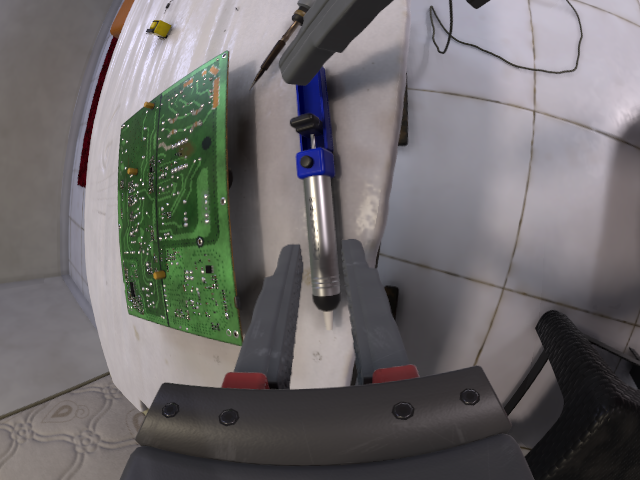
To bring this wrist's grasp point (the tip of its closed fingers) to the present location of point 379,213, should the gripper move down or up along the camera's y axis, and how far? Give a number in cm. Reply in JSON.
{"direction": "up", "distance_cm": 2.6}

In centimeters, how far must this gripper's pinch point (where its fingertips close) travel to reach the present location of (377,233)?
4.1

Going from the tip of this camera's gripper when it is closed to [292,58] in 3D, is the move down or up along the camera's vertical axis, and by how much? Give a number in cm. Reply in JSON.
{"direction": "up", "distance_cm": 11.6}

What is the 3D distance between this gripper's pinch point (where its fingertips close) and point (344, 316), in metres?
0.055

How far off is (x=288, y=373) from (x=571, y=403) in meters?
0.458

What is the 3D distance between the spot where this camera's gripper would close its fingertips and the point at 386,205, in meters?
0.055

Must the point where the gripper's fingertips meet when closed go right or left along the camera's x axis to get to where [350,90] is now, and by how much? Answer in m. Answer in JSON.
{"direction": "right", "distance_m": 0.020}

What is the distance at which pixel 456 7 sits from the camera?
1.633 feet

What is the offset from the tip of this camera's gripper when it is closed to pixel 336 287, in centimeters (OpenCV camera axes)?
(0.9, 2.2, 1.5)

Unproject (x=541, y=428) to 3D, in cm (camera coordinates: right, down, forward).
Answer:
(56.7, 48.2, 45.6)

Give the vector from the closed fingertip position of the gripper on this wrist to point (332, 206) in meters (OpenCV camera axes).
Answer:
(0.007, -0.031, 0.017)

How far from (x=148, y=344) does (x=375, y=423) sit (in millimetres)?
394

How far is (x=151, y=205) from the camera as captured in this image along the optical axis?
250mm

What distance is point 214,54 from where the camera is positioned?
24.5cm

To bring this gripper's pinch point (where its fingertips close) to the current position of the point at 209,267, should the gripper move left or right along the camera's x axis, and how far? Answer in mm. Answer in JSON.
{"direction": "left", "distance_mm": 87}

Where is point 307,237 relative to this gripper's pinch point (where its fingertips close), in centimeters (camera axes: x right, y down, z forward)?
(-1.0, -1.0, 3.7)

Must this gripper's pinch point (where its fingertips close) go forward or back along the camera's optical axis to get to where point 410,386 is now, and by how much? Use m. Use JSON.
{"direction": "back", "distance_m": 0.113}

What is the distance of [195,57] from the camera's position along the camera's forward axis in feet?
0.851

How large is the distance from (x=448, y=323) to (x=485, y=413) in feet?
2.005

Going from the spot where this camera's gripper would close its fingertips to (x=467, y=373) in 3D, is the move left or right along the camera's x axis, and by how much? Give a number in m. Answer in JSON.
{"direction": "right", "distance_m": 0.033}
